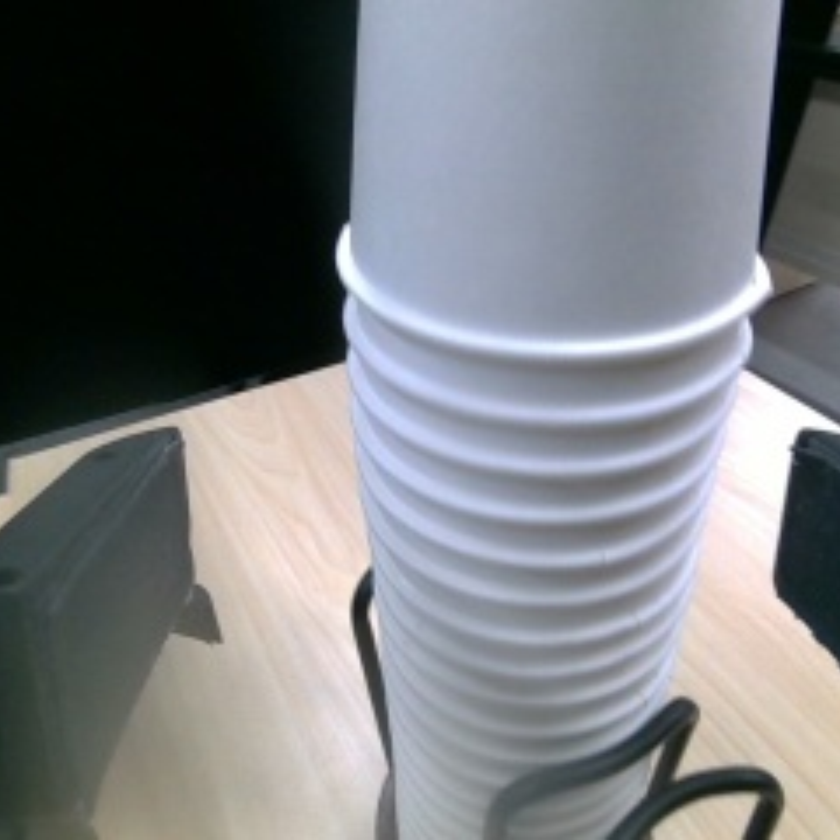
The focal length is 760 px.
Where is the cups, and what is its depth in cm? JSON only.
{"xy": [551, 435], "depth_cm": 14.0}
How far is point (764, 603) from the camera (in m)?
0.401
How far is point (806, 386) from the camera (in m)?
1.696
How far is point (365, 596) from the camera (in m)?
0.257
